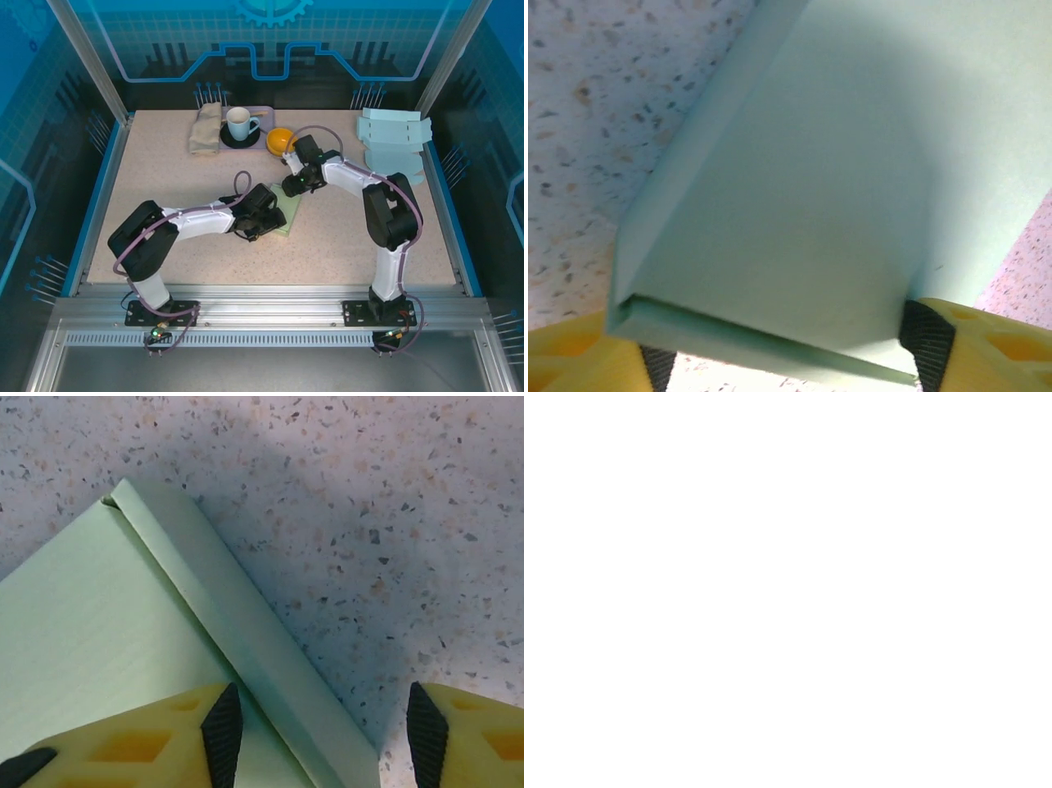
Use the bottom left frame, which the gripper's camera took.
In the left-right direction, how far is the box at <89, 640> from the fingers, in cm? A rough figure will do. It comes to 5 cm to the left.
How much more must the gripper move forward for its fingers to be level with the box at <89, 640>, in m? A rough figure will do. Approx. 0.01 m.
